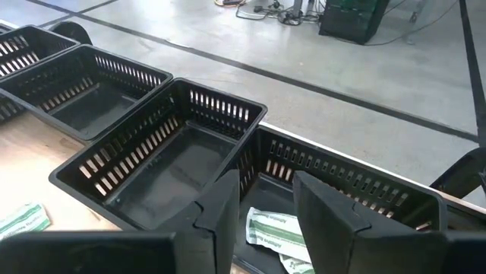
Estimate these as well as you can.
> If the gripper were to line up with the green-striped packet at <29, 219>, would it shift left or right?
left
> What up/down adjustment of the end effector, in its own frame, centers it on the green-striped packet at <29, 219> in millimeters? Roughly is fine. Write numbers in words.
down eighty-six millimetres
> Report the distance the green-striped packet at <29, 219> lies ahead of the fingertips along the gripper's heading. In millimeters, please. Roughly is fine. Write numbers in words.
seventy-nine millimetres
